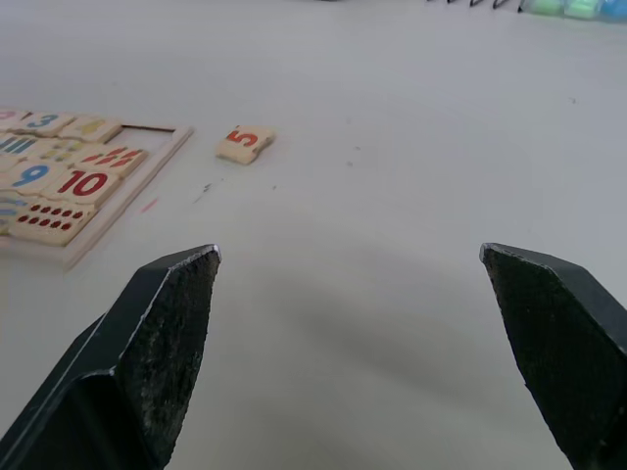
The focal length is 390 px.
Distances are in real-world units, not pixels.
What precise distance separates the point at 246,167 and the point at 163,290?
0.171m

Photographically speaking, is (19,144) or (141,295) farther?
(19,144)

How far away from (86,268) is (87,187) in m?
0.060

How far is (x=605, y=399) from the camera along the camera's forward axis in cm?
6.0

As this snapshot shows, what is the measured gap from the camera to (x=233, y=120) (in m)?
0.274

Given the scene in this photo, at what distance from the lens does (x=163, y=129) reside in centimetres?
26.5

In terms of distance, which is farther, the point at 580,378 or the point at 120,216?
the point at 120,216

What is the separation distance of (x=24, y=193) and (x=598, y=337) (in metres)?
0.261

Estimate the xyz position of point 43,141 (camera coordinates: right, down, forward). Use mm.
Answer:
(-181, -61, 253)

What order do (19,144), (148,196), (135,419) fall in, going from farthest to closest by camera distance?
(19,144) → (148,196) → (135,419)

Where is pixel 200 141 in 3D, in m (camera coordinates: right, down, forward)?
(-0.076, -0.060, 0.256)

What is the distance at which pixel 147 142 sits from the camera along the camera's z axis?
0.833ft

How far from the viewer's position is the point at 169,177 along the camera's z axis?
22.9cm

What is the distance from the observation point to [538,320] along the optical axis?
7.7 centimetres

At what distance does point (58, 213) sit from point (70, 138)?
0.083m

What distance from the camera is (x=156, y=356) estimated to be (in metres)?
0.065

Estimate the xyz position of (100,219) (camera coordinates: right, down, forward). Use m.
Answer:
(-0.111, -0.006, 0.197)

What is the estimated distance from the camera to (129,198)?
21.2 cm

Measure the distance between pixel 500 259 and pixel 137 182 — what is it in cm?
19.8

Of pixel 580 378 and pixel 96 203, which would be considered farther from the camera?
pixel 96 203

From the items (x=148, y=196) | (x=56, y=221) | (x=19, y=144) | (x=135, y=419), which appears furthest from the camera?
(x=19, y=144)

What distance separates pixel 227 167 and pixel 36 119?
158 mm

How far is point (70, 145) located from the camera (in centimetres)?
24.9
